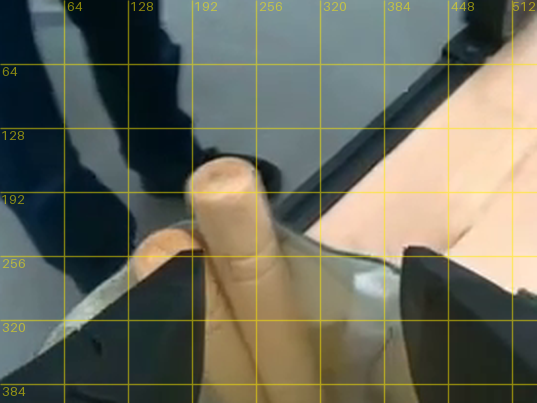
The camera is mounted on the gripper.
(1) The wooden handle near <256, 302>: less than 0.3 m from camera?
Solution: Yes
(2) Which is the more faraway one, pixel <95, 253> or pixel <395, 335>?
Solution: pixel <95, 253>
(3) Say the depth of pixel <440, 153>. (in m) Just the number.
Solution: 0.332
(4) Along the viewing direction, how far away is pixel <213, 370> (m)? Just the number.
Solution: 0.158
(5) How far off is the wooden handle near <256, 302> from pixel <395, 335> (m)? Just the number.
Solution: 0.031
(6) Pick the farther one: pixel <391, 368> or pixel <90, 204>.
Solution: pixel <90, 204>
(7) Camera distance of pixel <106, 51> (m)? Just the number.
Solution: 0.929
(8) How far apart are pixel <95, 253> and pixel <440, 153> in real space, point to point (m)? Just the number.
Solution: 0.830
